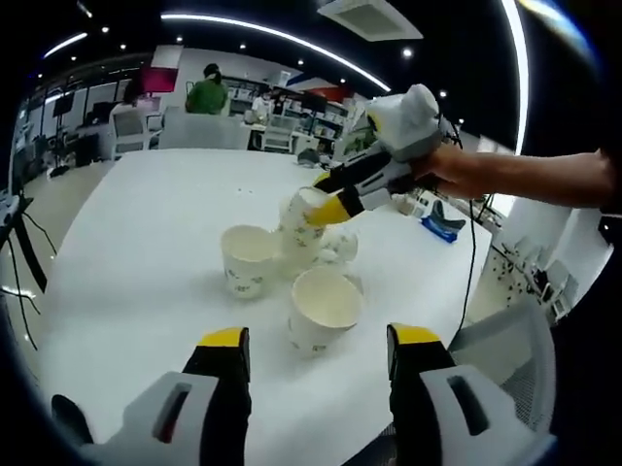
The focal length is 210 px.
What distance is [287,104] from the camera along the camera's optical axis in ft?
14.00

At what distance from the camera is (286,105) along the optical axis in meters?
4.27

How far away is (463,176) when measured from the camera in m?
0.19

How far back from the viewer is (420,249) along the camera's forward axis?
57.5 cm

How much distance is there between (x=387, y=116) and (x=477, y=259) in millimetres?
824

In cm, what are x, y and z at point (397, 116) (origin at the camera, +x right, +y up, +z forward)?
(8.1, 11.5, 16.8)

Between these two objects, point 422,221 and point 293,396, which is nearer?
point 293,396

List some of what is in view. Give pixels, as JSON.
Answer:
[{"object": "white worktop", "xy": [136, 252]}]

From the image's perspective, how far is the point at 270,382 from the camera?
0.18m

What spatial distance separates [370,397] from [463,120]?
5636 mm

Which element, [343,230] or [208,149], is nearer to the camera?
[343,230]

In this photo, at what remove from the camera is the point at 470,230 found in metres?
1.10

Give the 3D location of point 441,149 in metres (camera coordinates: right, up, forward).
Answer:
(0.143, 0.096, 0.188)

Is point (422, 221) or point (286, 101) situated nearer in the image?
point (422, 221)

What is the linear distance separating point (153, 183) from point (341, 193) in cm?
58.0

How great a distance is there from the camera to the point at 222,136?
93.8 centimetres

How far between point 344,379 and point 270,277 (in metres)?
0.19

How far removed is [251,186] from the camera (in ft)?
2.03
